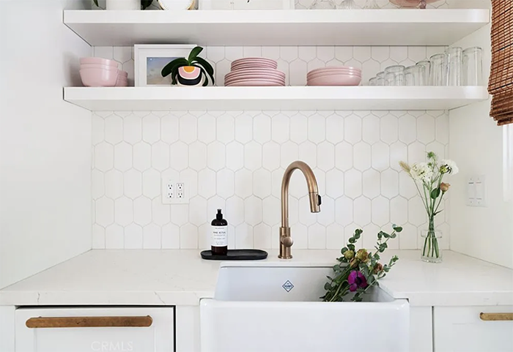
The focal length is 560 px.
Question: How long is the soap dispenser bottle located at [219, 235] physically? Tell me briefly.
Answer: around 0.6 feet

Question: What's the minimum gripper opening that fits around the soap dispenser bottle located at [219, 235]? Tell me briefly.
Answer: Somewhere near 0.2 feet.

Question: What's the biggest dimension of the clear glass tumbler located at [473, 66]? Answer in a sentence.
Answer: It's 0.5 feet long.

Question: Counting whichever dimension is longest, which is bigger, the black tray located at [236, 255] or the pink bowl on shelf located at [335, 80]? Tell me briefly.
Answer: Probably the black tray.

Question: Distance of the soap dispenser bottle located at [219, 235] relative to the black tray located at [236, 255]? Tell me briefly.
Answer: Straight line: 0.4 feet.

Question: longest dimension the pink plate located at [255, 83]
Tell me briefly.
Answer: 0.8 feet.

